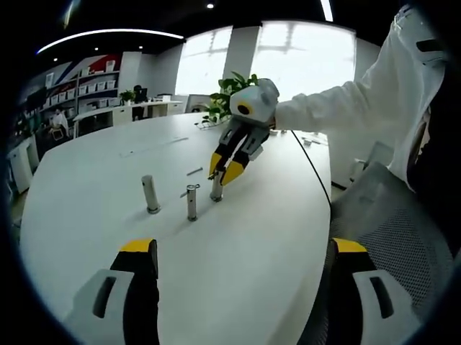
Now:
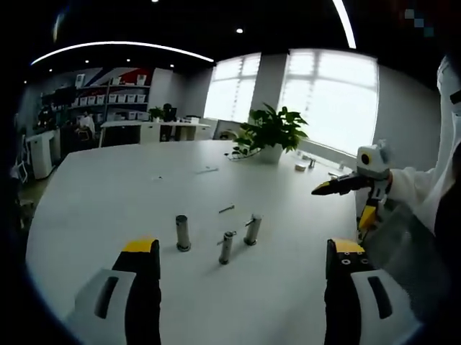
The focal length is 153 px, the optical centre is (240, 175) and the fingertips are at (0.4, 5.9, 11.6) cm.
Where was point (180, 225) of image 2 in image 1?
[145, 184]
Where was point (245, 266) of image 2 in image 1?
[213, 220]
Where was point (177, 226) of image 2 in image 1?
[143, 186]
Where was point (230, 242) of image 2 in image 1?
[194, 195]
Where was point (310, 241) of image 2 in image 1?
[279, 194]
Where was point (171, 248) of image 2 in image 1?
[142, 212]
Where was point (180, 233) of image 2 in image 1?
[147, 194]
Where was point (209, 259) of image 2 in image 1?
[178, 218]
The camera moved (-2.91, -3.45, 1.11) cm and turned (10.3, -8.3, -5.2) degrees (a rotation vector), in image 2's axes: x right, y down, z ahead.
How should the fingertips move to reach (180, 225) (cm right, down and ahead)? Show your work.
In image 1: (145, 184)
Lens distortion: too large to triangulate
Depth by eye ≈ 20.8 cm
Right of the camera ≈ -9.0 cm
Down from the camera ≈ 7.5 cm
Offset = (right, down, depth) − fingertips = (-9.0, 7.5, 20.8) − (0.4, 5.9, 11.6) = (-9.4, 1.6, 9.2) cm
Between the fingers? no
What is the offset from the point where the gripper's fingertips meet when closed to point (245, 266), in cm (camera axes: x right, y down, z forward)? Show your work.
In image 1: (213, 220)
Lens distortion: too large to triangulate
Depth by eye ≈ 22.4 cm
Right of the camera ≈ 1.0 cm
Down from the camera ≈ 15.3 cm
Offset = (right, down, depth) − fingertips = (1.0, 15.3, 22.4) − (0.4, 5.9, 11.6) = (0.6, 9.4, 10.8) cm
Between the fingers? no
